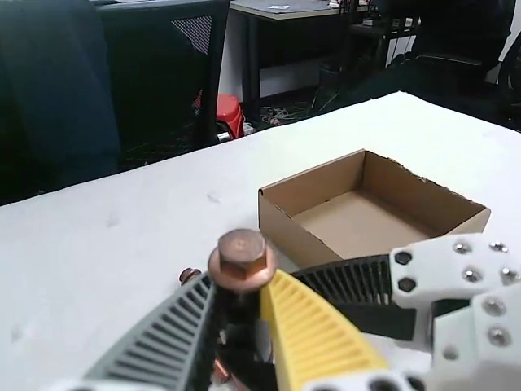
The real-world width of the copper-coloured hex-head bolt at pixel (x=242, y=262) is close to 0.020 m.
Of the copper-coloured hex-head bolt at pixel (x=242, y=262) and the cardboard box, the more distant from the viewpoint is the cardboard box.
